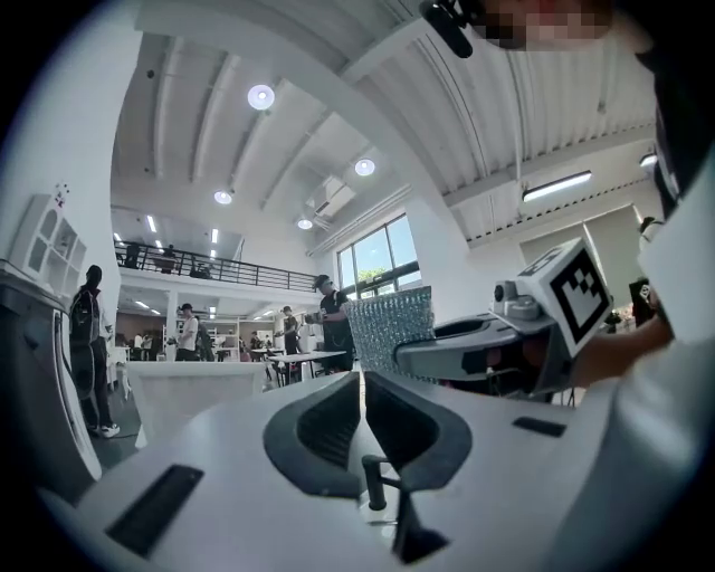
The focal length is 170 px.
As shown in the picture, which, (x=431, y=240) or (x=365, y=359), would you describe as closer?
(x=365, y=359)

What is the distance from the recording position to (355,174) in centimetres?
436.5

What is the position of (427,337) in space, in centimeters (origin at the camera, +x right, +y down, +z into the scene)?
(6.1, 4.6, 13.8)

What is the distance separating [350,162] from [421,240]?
2.90m

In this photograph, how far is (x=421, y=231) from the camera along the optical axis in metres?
4.25

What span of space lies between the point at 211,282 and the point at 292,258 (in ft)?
10.27

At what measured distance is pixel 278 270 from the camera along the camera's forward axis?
5.98m

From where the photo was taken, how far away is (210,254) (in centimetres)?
437.3

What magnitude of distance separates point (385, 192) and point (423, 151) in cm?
323.8

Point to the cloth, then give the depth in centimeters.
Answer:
[392,324], 15.1 centimeters

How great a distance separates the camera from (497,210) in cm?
236.2

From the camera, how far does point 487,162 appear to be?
142.7cm

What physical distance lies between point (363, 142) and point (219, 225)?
4922 millimetres

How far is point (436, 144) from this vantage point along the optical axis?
1.35 metres

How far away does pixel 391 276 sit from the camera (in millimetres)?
5180

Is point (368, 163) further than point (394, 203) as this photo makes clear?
No

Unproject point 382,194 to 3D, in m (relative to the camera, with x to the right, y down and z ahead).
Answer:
(0.710, -2.672, 4.511)

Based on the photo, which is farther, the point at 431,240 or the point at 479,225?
the point at 431,240
